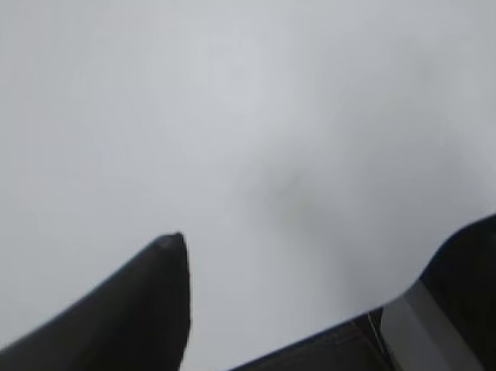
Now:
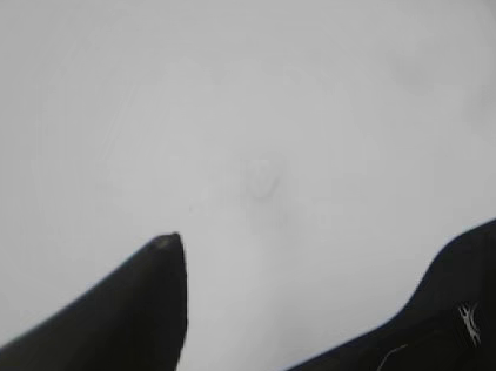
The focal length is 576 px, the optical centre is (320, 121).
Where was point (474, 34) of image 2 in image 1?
out of view
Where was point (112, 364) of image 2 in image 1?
on the gripper
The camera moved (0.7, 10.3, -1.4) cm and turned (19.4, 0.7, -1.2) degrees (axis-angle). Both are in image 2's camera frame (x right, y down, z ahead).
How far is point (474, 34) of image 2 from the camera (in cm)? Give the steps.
Same point in image 1: out of view, so can't triangulate
Estimated depth ~ 32.0 cm
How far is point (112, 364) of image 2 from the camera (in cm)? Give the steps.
Same point in image 1: it moves with the camera, so can't triangulate
Estimated depth ~ 8.4 cm
